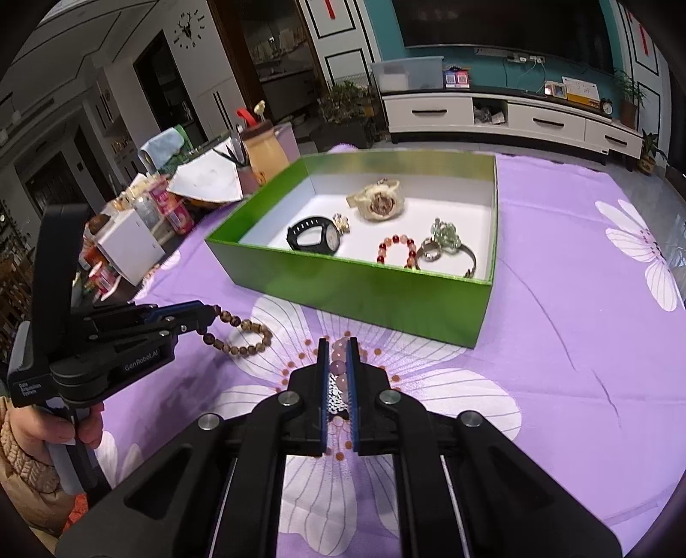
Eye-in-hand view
1. So how far away from us is the spot at <339, 190> in this picture?
A) 6.5 cm
B) 11.8 cm
C) 38.7 cm
D) 21.4 cm
C
2. So how far away from us is the spot at <313, 121> in this picture?
A) 140.4 cm
B) 307.1 cm
C) 64.2 cm
B
3. So how far away from us is the spot at <403, 223> in this picture?
A) 30.7 cm
B) 55.4 cm
C) 100.0 cm
D) 17.0 cm
A
4. So how far away from us is the spot at <177, 271> in this picture?
A) 37.8 cm
B) 79.1 cm
A
5. So how far away from us is the spot at <482, 100> in this picture?
A) 49.6 cm
B) 199.1 cm
C) 78.9 cm
D) 125.3 cm
D
6. So how far away from us is the spot at <503, 114> in this picture?
A) 123.8 cm
B) 595.9 cm
C) 271.6 cm
D) 56.5 cm
A
